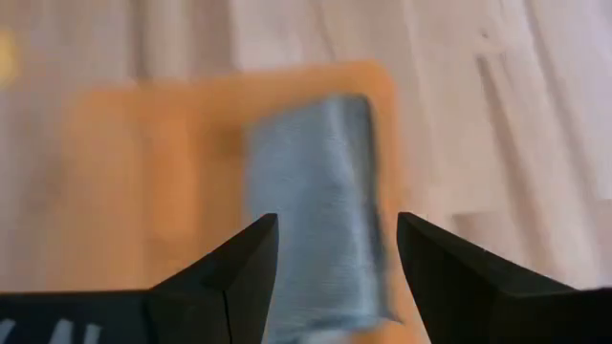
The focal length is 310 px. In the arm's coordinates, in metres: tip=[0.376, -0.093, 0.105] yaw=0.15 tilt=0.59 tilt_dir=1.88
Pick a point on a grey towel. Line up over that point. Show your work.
Grey towel: pixel (311, 171)
Where the gripper would land: (341, 233)
Error right in the image: about -0.018 m
Error up in the image: about 0.036 m
Image right, in the arm's axes = (cos(yaw), sin(yaw)) = (cos(0.15), sin(0.15)) = (0.989, 0.149)
Image up, in the arm's axes = (-sin(yaw), cos(yaw)) = (-0.149, 0.989)
Move = error right * image right + error up * image up = -0.018 * (0.989, 0.149) + 0.036 * (-0.149, 0.989) = (-0.023, 0.033) m
Goal = tip + move = (0.376, -0.093) + (-0.023, 0.033) = (0.353, -0.060) m
Length of the move = sqrt((-0.023)^2 + 0.033^2) = 0.040 m
Already lined up (within 0.02 m)? 0.040 >= 0.02, so no
